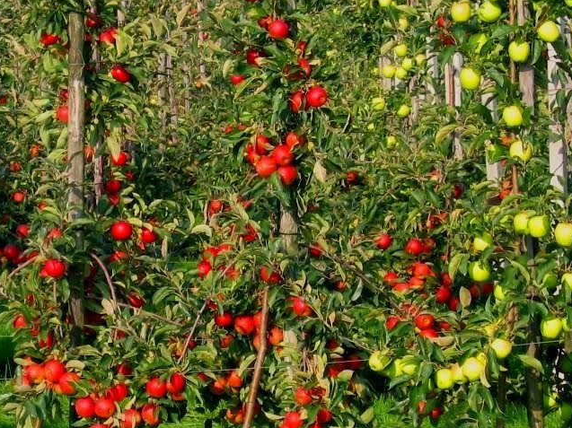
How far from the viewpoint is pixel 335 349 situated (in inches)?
441

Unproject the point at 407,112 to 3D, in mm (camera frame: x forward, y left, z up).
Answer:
(15550, -741, 621)

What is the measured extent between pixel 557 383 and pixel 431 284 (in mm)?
864

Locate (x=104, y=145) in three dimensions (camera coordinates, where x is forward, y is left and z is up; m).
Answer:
(14.28, 1.02, 0.38)

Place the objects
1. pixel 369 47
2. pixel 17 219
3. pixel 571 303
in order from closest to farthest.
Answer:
pixel 571 303 → pixel 17 219 → pixel 369 47

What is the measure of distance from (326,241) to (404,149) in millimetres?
2715

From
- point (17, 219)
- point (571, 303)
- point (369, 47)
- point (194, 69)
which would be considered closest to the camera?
point (571, 303)

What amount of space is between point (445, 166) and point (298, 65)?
72.4 inches

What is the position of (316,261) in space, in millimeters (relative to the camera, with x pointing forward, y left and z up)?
(11627, -140, -218)

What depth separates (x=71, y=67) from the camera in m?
11.4

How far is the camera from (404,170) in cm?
1272

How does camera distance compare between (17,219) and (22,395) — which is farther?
(17,219)

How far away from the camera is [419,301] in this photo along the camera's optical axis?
37.0 feet

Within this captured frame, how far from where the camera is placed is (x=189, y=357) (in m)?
11.0

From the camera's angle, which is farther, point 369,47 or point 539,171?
point 369,47

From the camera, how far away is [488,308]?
10691mm

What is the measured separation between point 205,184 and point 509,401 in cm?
460

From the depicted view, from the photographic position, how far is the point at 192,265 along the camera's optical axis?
476 inches

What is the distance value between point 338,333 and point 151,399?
889mm

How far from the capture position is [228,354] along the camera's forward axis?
1157cm

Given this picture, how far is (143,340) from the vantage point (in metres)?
10.9

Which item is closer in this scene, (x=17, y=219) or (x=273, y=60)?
(x=273, y=60)

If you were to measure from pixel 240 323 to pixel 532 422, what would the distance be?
137 cm
